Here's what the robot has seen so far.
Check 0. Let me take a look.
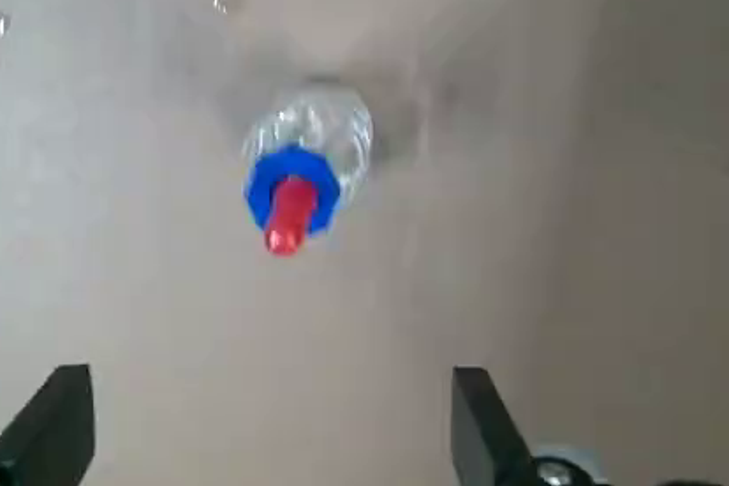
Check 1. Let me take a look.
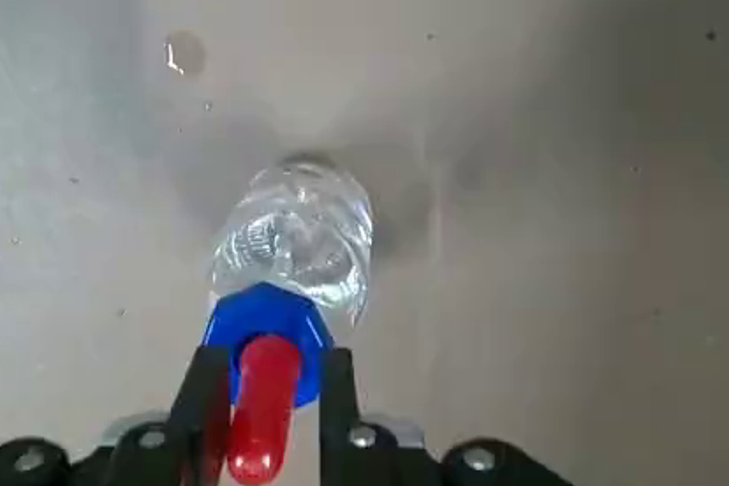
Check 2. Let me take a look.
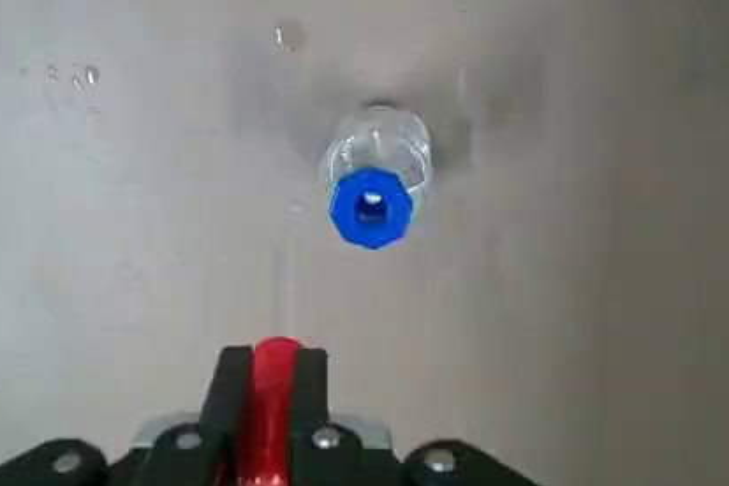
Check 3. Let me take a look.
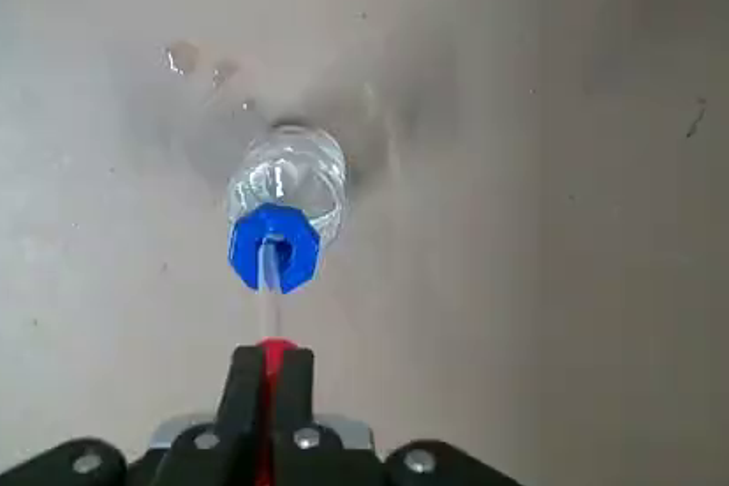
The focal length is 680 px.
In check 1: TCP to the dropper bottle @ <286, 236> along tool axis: 61 millimetres.
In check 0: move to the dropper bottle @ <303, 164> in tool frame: 4 millimetres right, 35 millimetres up, 103 millimetres forward.
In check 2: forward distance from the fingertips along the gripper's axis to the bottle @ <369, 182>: 142 millimetres.
